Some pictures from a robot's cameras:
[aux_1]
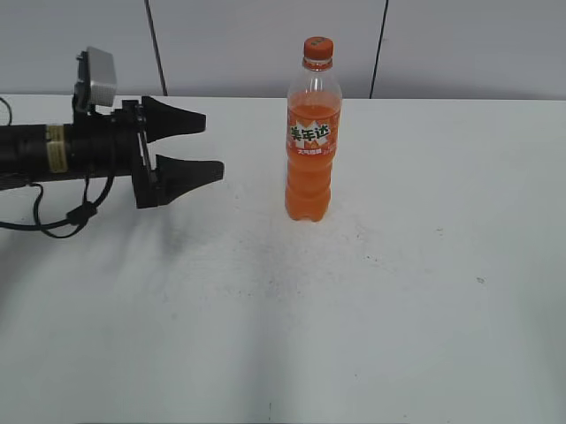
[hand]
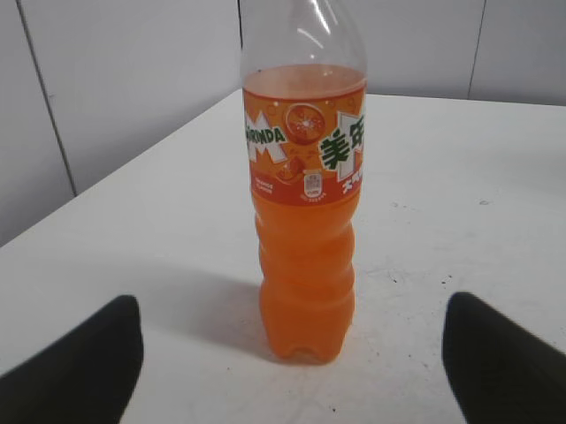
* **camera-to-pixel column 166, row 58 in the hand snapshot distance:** 60.1 cm
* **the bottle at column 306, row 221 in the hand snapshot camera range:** 21.3 cm
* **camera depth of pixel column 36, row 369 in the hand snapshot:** 7.3 cm
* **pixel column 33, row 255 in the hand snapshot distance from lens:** 35.3 cm
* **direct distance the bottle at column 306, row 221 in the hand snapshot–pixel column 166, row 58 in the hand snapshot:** 46.9 cm
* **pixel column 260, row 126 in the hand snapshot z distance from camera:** 19.5 cm
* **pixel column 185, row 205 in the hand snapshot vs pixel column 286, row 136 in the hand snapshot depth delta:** 22.9 cm
